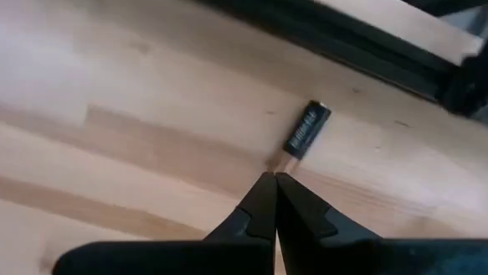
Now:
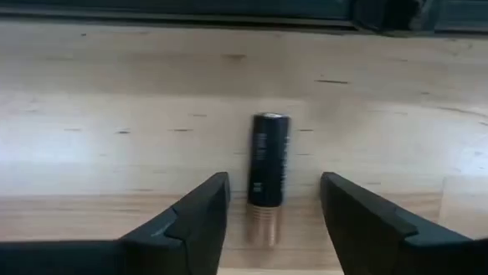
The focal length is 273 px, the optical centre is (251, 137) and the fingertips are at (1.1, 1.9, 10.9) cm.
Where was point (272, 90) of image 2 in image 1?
[366, 116]
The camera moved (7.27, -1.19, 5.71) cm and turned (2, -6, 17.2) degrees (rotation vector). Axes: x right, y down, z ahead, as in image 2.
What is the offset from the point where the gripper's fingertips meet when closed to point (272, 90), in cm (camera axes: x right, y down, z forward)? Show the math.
Same point in image 1: (366, 116)
Lens distortion: small
Corrected for the turn = (366, 116) rotated by (-2, 6, -17.2) degrees = (390, 86)
Parallax in x = 390 - 272 = 118 px
Pixels from centre = 390 - 251 = 139 px
Depth = (focal length * move right - pixels from centre * move ahead) / parallax = (273 * 7.27 - 139 * 5.71) / 118 = (1984.71 - 793.69) / 118 = 1191.02 / 118 = 10.1 cm
Right of the camera = (x - centre x) * depth / focal length = (272 - 251) * 10.1 / 273 = 0.8 cm
Down from the camera = (y - centre y) * depth / focal length = (90 - 137) * 10.1 / 273 = -1.7 cm
From the fingertips = (right, down, depth) - fingertips = (0.8, -1.7, 10.1) - (1.1, 1.9, 10.9) = (-0.3, -3.6, -0.8) cm
Between the fingers? no
